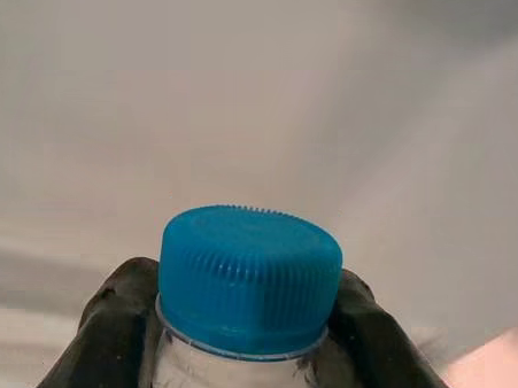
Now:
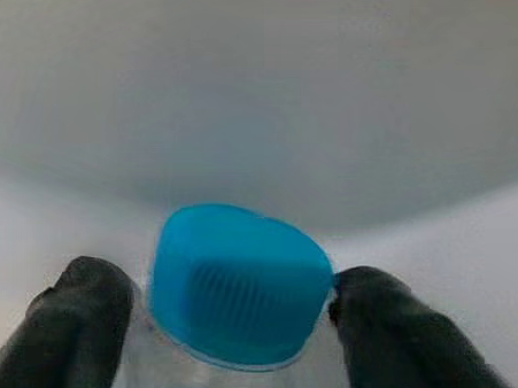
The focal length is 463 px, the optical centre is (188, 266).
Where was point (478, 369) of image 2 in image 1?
on the gripper
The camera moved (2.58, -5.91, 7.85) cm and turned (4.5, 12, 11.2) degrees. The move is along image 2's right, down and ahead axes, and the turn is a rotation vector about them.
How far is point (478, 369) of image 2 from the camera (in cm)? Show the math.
Same point in image 1: it moves with the camera, so can't triangulate
Depth ≈ 6.4 cm
